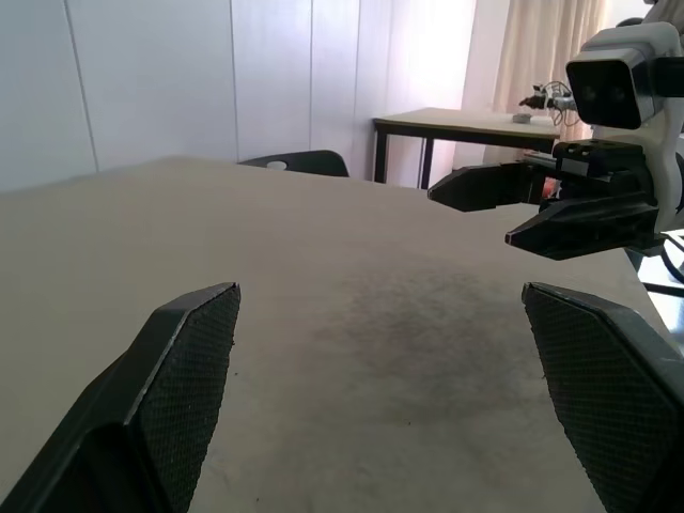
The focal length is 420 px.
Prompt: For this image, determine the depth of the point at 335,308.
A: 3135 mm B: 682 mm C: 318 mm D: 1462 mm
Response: C

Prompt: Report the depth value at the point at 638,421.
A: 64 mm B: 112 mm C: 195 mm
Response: A

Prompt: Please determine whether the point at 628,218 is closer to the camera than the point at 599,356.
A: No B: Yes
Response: A

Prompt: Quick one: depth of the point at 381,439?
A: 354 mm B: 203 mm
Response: B

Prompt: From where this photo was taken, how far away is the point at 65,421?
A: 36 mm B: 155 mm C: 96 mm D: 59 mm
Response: D

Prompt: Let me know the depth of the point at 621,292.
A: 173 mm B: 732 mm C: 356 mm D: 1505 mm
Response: C

